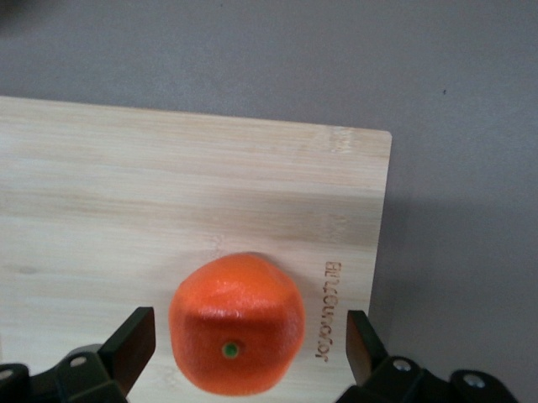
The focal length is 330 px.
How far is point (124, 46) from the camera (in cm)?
20.2
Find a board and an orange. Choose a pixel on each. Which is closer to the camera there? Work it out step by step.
Board: at (122, 199), depth ≈ 20.4 cm
Orange: at (236, 315), depth ≈ 15.8 cm
Comparison: 15.8 < 20.4
Closer: orange
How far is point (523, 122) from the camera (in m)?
0.211
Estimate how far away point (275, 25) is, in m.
0.202
